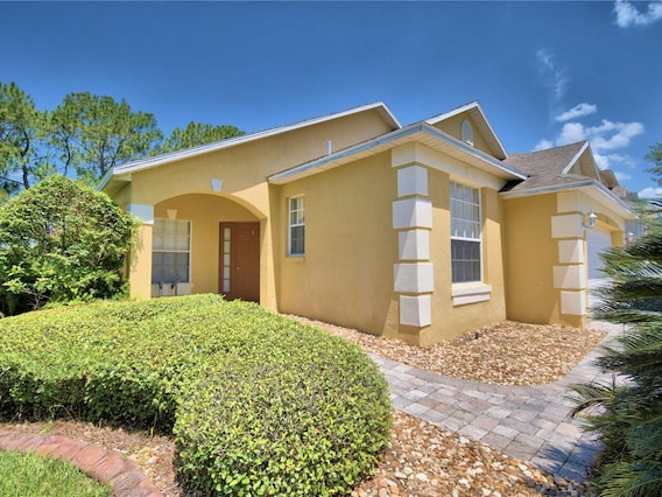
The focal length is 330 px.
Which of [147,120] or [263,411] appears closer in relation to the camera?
[263,411]

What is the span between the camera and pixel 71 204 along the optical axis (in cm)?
707

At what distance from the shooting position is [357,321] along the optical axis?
7.08m

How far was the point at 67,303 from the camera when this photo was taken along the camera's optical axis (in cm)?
668

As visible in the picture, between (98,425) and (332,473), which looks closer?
(332,473)

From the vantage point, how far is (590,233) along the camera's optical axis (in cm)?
972

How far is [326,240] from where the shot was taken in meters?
7.86

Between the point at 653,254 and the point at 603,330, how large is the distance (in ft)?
24.2

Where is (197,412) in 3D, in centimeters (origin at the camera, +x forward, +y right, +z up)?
(234, -94, -116)

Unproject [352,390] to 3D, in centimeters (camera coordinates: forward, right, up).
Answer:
(267, 17, -114)

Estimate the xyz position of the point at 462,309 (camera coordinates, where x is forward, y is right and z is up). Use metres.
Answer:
(6.97, 2.75, -1.28)

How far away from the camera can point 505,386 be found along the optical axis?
14.5ft

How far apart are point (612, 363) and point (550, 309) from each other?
6.85 metres

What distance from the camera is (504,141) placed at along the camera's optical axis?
10.3 m

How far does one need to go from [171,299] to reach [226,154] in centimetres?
394

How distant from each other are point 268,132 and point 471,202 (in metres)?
5.43

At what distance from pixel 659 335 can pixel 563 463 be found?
1622 millimetres

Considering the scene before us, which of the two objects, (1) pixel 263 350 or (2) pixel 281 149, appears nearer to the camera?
(1) pixel 263 350

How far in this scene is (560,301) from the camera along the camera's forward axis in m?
7.84

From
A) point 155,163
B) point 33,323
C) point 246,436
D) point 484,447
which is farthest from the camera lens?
point 155,163

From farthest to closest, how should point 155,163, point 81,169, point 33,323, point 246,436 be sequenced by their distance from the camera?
point 81,169 → point 155,163 → point 33,323 → point 246,436

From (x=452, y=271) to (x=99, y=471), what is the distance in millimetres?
6495

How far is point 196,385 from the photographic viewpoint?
266cm
